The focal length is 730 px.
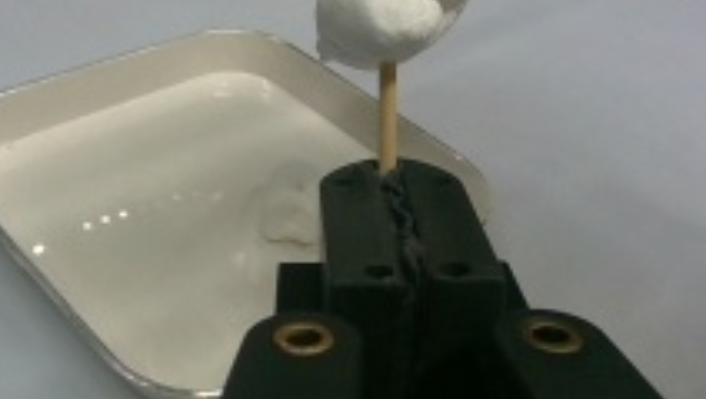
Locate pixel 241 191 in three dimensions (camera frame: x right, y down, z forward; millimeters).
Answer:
(-41, -3, 262)

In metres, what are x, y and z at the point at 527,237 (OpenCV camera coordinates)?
(0.065, 0.014, 0.276)

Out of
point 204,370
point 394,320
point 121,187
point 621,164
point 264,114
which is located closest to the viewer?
point 394,320

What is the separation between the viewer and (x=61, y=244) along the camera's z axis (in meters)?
0.228

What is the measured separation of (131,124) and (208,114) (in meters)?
0.031

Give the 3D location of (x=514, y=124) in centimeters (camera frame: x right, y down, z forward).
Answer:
(7.3, -3.4, 33.5)

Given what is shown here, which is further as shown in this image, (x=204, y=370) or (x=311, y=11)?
(x=311, y=11)

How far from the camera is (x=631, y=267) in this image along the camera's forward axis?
274 mm

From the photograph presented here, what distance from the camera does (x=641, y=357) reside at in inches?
9.46

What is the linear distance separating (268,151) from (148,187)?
51 mm

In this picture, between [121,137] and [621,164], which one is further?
[621,164]

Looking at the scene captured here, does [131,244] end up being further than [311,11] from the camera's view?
No

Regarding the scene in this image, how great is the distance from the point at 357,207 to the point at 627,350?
0.579 feet

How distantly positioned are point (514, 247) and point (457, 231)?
18.6cm

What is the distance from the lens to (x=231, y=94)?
1.005 ft

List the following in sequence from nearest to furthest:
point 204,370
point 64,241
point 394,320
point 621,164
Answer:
1. point 394,320
2. point 204,370
3. point 64,241
4. point 621,164

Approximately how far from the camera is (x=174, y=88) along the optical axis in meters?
0.302

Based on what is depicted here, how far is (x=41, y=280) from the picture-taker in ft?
0.641

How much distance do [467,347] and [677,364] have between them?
190 millimetres

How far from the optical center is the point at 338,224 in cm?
9.2

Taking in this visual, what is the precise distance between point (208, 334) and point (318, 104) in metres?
0.126

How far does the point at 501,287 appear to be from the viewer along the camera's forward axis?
80 millimetres

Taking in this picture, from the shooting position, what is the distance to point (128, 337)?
206 millimetres
